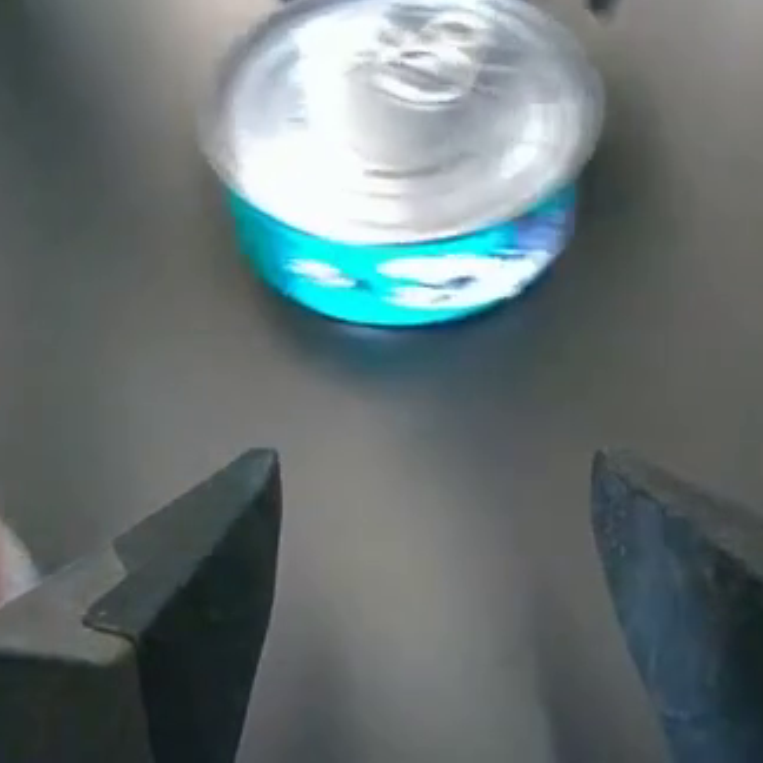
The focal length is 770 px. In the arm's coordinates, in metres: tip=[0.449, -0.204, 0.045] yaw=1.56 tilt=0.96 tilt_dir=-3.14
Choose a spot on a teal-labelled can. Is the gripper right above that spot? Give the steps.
Teal-labelled can: pixel (410, 149)
Going straight down, the gripper lands at: (426, 574)
Offset right in the picture ≈ -0.002 m
Offset up in the picture ≈ 0.074 m
Picture right, in the arm's axes = (cos(yaw), sin(yaw)) = (cos(1.56), sin(1.56)) = (0.011, 1.000)
Picture up, in the arm's axes = (-sin(yaw), cos(yaw)) = (-1.000, 0.011)
Move = offset right · picture right + offset up · picture up = -0.002 · (0.011, 1.000) + 0.074 · (-1.000, 0.011) = (-0.074, -0.001) m
New position = tip + move = (0.449, -0.204) + (-0.074, -0.001) = (0.375, -0.205) m
Distance to move = √((-0.074)² + (-0.001)²) = 0.074 m
Lined up (within 0.02 m)? 0.074 ≥ 0.02, so no
